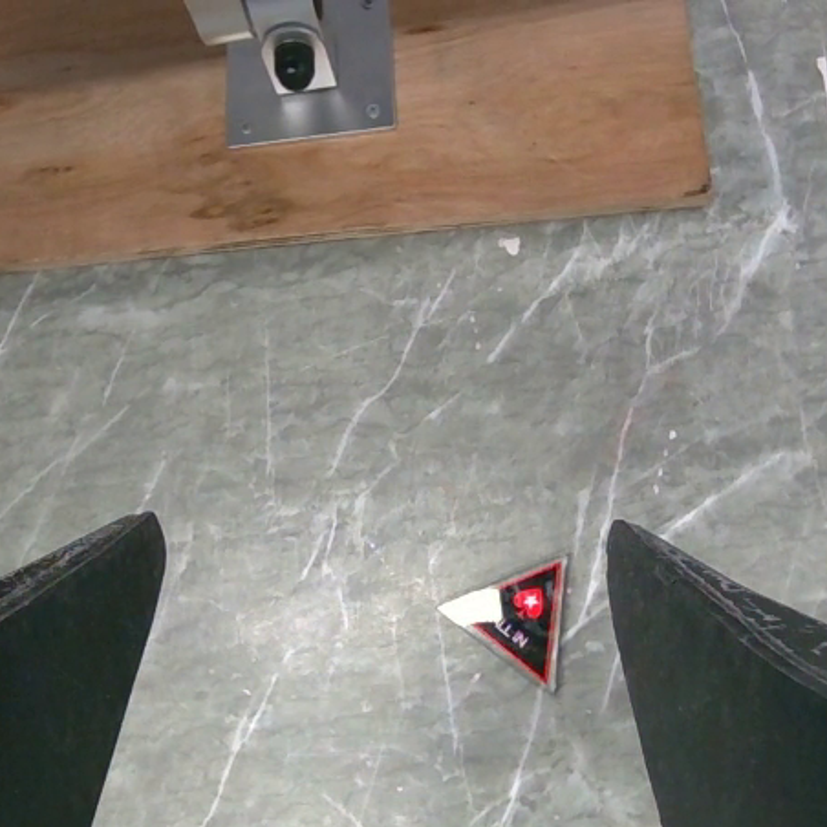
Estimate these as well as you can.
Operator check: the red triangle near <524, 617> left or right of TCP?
Right.
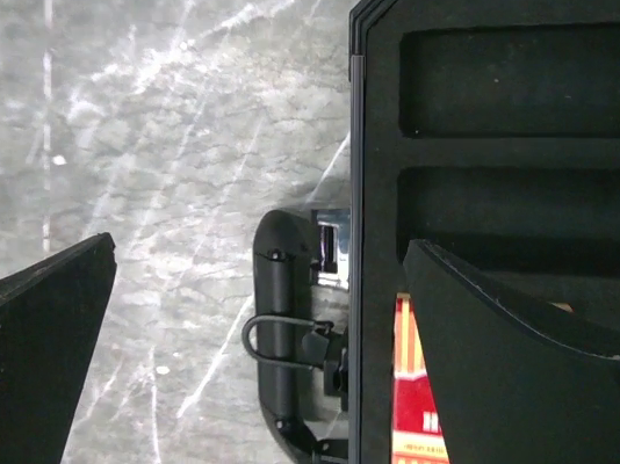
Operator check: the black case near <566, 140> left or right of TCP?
Right.
